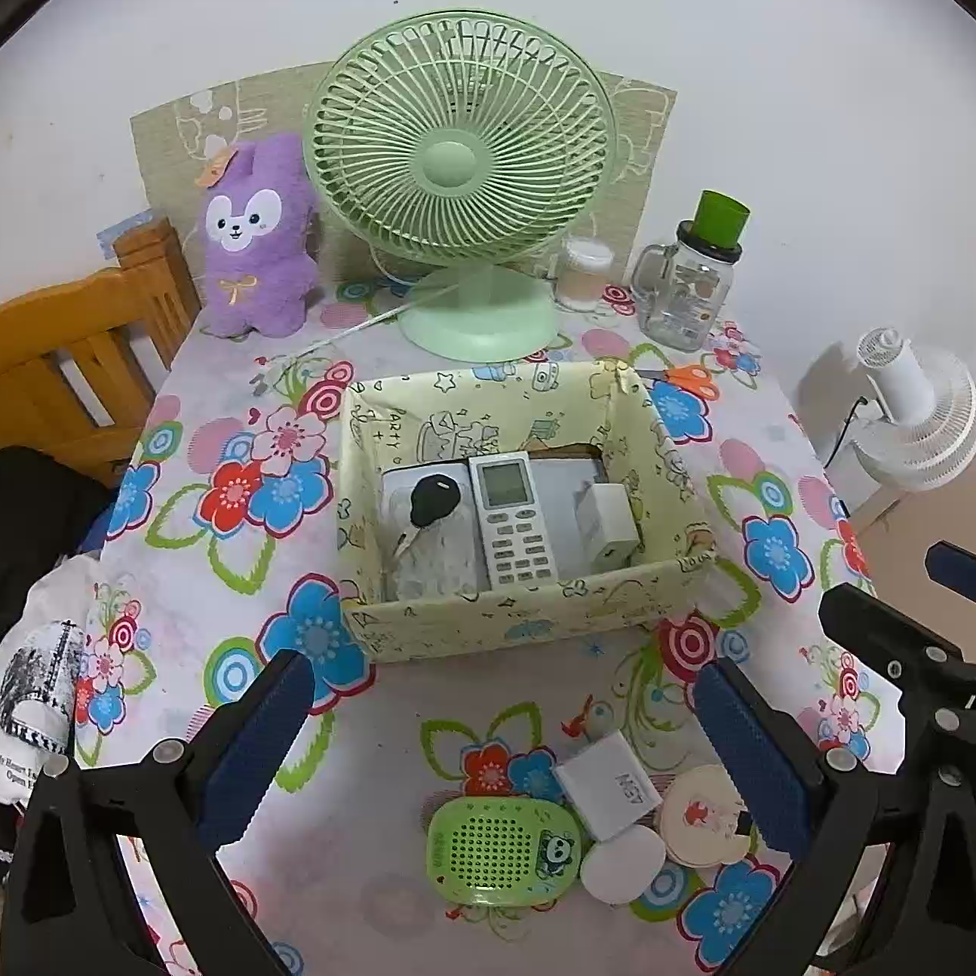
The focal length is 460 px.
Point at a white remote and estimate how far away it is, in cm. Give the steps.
Pixel: (519, 555)
Edges: (480, 525), (542, 513)
Size in the image = √((542 - 480)² + (525 - 513)²) = 63 px
True size ≈ 4.3 cm
Depth = focal length × true size / size in the image = 460 × 4.3 / 63 = 31.4 cm
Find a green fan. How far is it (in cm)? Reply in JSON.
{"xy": [460, 136], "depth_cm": 20.9}
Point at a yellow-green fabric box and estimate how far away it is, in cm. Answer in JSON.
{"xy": [418, 418], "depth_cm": 29.5}
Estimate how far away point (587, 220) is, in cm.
46.6
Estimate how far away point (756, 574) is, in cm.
34.0
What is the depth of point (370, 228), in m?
0.293
